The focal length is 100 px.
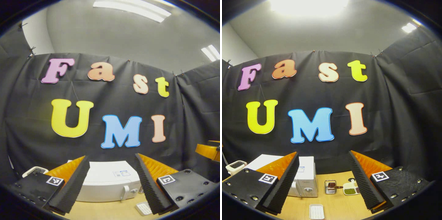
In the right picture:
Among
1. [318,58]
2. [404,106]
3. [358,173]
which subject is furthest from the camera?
[318,58]

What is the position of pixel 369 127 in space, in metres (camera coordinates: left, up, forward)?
(-0.323, -0.166, 0.788)

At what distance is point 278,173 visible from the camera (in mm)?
73

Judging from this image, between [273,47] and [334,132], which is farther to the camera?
[273,47]

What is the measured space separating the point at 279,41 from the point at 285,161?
87.65 inches

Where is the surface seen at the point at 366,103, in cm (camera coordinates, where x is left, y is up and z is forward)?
(-30.5, 6.7, 82.3)

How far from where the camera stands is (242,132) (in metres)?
0.548

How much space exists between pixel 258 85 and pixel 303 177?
0.835 meters

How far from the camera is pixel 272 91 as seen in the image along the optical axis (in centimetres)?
67.0

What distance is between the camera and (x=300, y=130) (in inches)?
27.19

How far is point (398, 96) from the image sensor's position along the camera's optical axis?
702 millimetres

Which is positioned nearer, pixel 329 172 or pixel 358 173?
pixel 358 173

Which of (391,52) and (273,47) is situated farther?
(273,47)

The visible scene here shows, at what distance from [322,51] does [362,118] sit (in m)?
0.836

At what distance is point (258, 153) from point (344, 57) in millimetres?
1295

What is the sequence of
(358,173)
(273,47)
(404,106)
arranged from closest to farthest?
(358,173)
(404,106)
(273,47)

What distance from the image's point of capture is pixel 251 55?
49.15 inches

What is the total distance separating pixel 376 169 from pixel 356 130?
70.5 centimetres

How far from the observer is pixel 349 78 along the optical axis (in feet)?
2.756

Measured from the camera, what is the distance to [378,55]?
87.9cm

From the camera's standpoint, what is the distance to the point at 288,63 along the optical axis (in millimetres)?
733

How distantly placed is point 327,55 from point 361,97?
570 mm

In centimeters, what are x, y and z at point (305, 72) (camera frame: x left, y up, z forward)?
(21.7, 37.1, 76.1)
